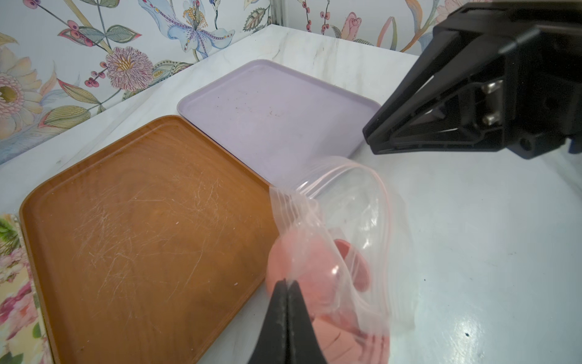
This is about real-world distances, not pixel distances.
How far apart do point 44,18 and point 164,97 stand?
7.23 inches

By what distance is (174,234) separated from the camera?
0.23 meters

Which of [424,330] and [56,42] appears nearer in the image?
[424,330]

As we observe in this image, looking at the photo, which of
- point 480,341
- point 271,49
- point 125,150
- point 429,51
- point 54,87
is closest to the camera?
point 429,51

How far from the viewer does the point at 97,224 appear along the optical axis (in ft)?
0.79

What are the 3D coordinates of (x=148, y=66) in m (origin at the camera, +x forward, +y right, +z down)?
(0.451, -0.317, -0.241)

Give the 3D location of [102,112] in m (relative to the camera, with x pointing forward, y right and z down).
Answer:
(0.390, -0.363, -0.125)

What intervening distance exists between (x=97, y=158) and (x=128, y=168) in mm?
57

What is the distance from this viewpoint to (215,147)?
0.970ft

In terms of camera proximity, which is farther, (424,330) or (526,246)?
(526,246)

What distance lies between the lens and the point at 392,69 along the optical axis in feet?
1.38

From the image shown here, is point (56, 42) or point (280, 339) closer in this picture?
point (280, 339)

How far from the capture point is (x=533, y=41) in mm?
101

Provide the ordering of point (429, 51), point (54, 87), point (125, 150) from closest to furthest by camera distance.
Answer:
1. point (429, 51)
2. point (125, 150)
3. point (54, 87)

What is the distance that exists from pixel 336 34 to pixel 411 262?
62.3cm

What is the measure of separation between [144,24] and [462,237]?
0.63 m

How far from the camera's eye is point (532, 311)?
17.7cm

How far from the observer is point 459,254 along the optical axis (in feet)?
0.68

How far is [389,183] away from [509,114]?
14.4cm

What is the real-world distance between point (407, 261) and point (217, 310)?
0.598 feet

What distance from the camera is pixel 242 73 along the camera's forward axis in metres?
0.43

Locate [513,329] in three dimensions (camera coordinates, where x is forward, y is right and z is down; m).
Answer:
(0.171, 0.178, 0.110)

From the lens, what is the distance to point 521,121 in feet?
0.38
